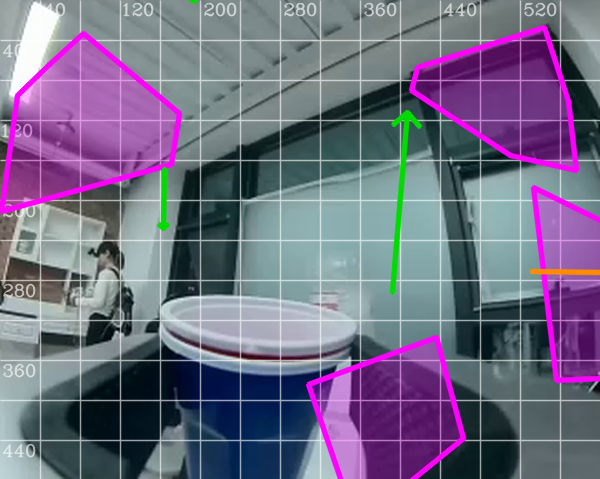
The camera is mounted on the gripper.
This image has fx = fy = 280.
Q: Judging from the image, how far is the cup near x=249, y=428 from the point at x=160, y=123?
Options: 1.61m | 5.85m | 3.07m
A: 3.07m
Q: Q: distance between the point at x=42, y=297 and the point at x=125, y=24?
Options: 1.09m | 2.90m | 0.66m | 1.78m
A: 2.90m
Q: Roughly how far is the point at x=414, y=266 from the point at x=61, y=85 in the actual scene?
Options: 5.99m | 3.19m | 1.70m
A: 3.19m
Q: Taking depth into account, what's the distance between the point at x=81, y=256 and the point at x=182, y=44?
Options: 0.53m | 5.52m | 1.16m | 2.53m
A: 2.53m
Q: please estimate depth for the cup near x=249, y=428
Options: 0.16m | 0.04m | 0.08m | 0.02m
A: 0.08m
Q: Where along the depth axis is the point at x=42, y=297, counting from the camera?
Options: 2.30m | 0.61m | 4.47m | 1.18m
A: 2.30m
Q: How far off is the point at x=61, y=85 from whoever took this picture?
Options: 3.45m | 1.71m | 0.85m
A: 1.71m
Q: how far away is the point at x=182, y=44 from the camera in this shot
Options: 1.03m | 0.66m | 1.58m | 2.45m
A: 1.58m
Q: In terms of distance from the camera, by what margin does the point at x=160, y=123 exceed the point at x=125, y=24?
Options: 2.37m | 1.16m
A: 1.16m
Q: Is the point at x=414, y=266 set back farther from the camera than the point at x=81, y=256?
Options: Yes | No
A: No
